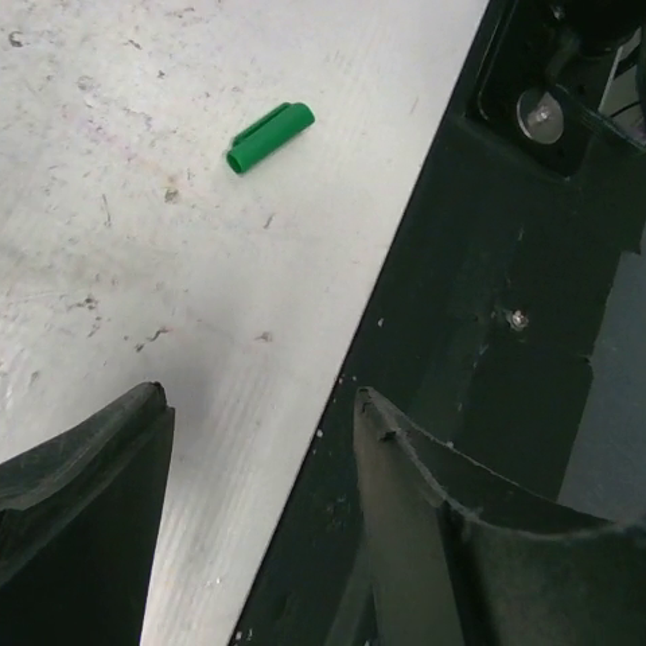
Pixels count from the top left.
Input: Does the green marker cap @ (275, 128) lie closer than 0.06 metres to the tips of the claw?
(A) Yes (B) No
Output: B
